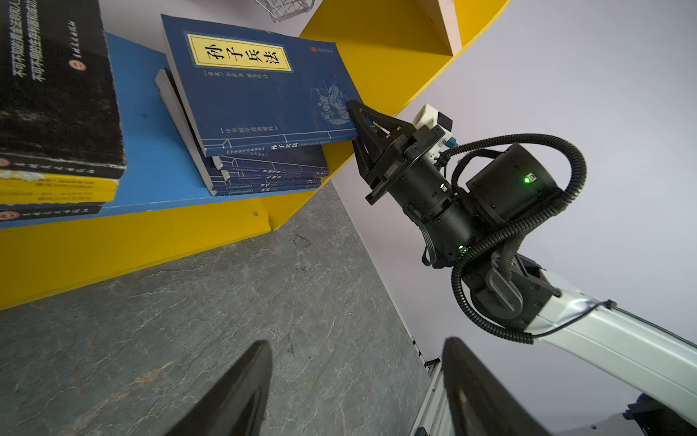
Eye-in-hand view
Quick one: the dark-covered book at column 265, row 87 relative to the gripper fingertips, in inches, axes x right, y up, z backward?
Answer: (-3.4, 6.6, -5.8)
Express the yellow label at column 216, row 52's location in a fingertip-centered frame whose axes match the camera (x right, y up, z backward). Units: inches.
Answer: (-5.0, 7.6, -5.3)
